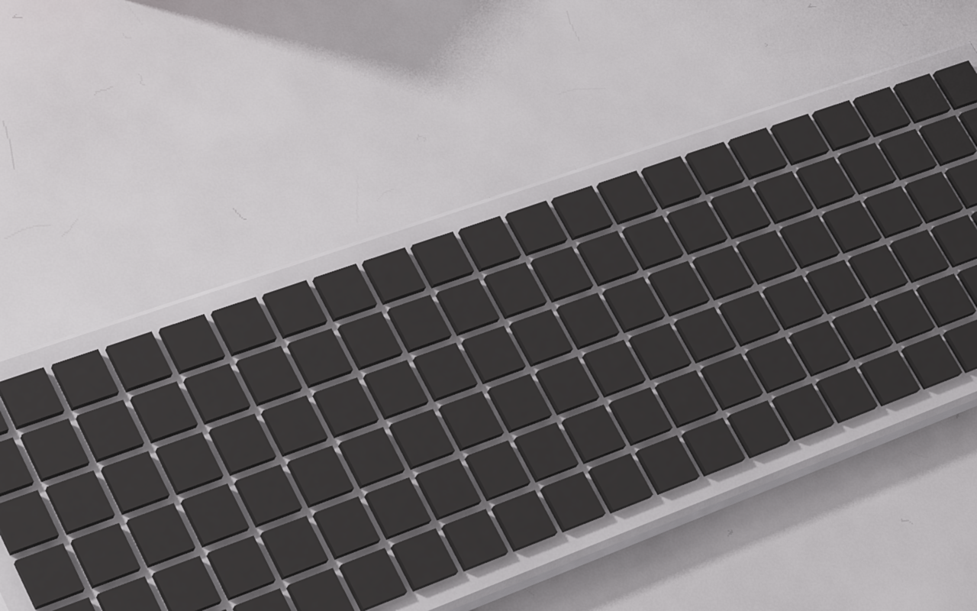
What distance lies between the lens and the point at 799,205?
3.371 feet

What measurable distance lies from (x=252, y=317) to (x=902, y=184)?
0.256m

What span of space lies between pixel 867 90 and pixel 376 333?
0.747 ft

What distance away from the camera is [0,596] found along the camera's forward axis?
874mm

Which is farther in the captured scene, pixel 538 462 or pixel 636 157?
pixel 636 157

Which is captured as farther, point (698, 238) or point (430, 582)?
point (698, 238)

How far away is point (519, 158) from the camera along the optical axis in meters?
1.022

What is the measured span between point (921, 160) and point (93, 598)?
1.169ft

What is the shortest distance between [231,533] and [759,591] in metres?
0.185

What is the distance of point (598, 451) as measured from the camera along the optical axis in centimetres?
95.5

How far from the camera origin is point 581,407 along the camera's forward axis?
3.166 ft

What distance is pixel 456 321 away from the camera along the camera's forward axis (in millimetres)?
963

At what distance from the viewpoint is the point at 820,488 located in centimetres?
99.5

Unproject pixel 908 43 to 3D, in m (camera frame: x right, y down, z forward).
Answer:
(0.160, -0.100, 1.100)

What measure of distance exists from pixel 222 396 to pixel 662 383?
0.501 ft

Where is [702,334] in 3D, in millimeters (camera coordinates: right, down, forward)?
(73, 10, 989)

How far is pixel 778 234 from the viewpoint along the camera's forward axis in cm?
102.3

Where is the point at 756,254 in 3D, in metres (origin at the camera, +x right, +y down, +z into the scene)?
(0.094, -0.018, 1.012)

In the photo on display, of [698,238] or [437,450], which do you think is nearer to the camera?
[437,450]

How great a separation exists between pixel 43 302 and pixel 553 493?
0.177 meters

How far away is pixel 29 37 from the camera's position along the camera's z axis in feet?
3.233
